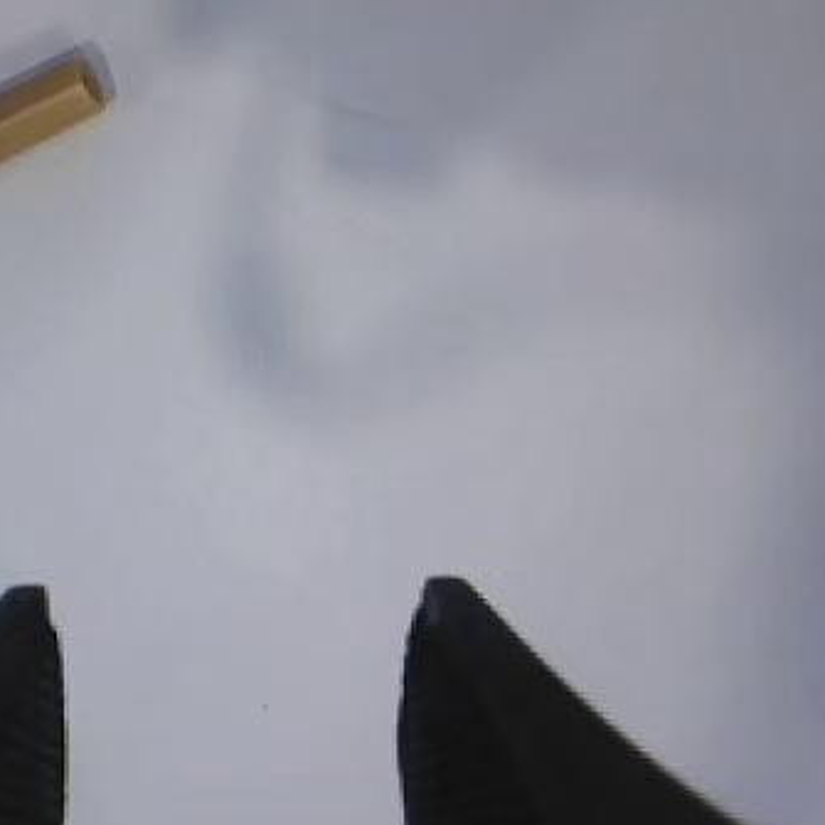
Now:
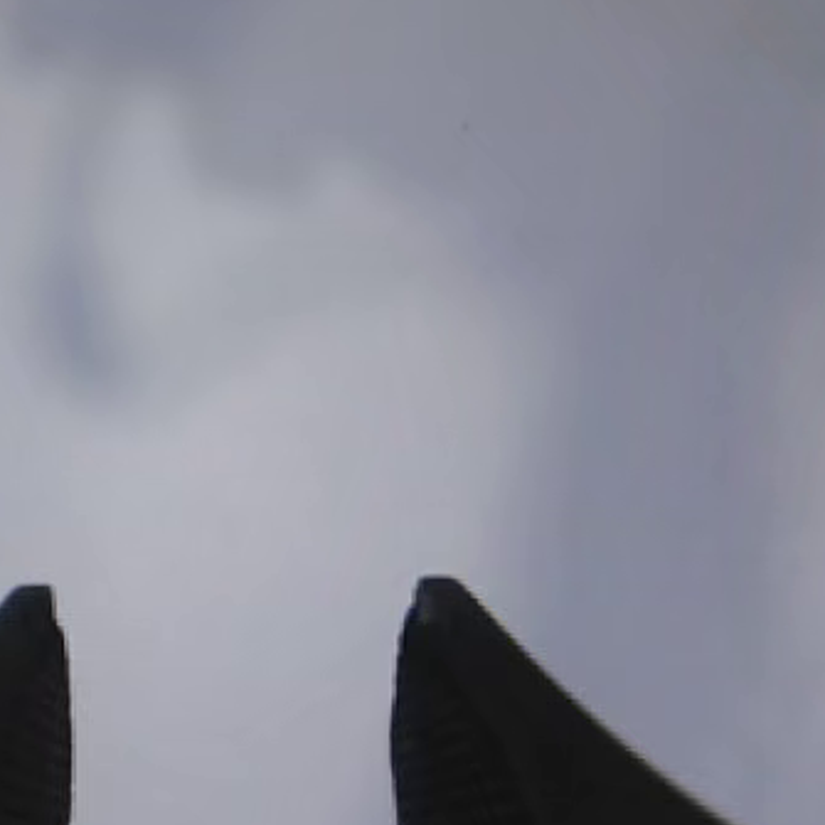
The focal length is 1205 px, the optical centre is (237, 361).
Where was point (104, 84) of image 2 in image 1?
[520, 242]
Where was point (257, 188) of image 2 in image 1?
[652, 365]
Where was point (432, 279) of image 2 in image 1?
[815, 485]
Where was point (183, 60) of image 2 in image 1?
[605, 231]
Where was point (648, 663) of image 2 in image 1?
out of view
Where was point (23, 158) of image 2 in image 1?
[423, 297]
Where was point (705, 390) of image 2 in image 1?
out of view
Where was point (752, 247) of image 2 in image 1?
out of view
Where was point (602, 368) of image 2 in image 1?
out of view
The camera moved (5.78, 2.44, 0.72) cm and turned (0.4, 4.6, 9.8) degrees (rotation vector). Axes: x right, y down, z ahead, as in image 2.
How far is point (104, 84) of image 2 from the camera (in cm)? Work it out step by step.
Same point in image 1: (520, 242)
Lens distortion: small
Without the rotation = (520, 242) rotated by (-0.4, -4.6, -9.8) degrees = (397, 215)
Disparity in x = 397 - 104 = 293 px
Pixels from centre = 397 - 237 = 160 px
Depth = (focal length × move right - pixels from centre × move ahead) / disparity = (1205 × 5.78 - 160 × 0.72) / 293 = (6964.9 - 115.2) / 293 = 6849.7 / 293 = 23.4 cm
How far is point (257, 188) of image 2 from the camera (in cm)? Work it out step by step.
Same point in image 1: (652, 365)
Lens distortion: small
Without the rotation = (652, 365) rotated by (-0.4, -4.6, -9.8) degrees = (542, 312)
Disparity in x = 542 - 257 = 285 px
Pixels from centre = 542 - 237 = 305 px
Depth = (focal length × move right - pixels from centre × move ahead) / disparity = (1205 × 5.78 - 305 × 0.72) / 285 = (6964.9 - 219.6) / 285 = 6745.3 / 285 = 23.7 cm
